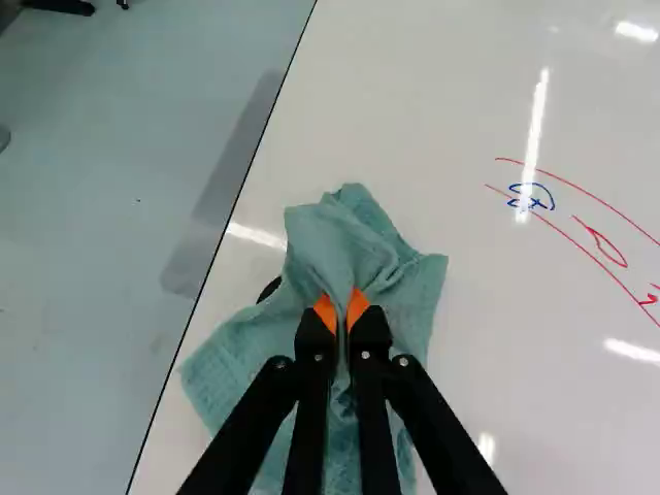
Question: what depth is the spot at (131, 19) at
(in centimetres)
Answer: It's 135.7cm away.

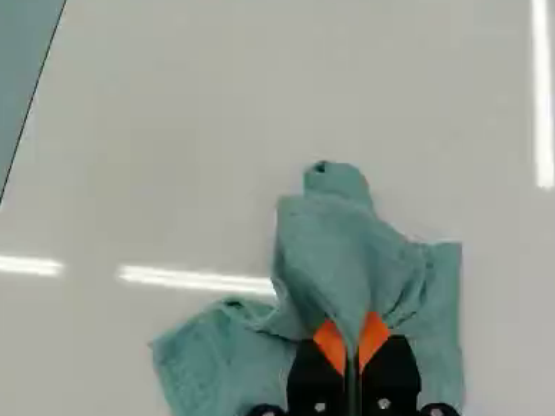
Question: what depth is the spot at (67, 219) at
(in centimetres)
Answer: It's 28.0cm away.

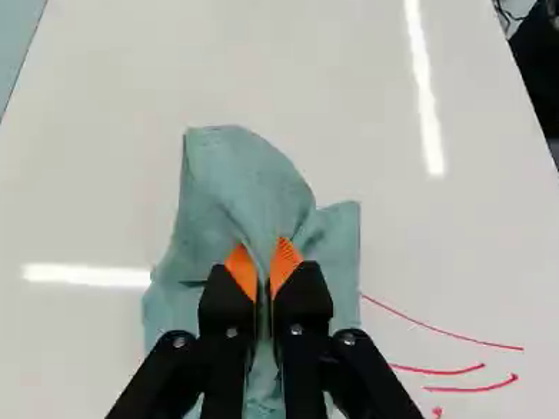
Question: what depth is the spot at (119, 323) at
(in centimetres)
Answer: It's 28.9cm away.

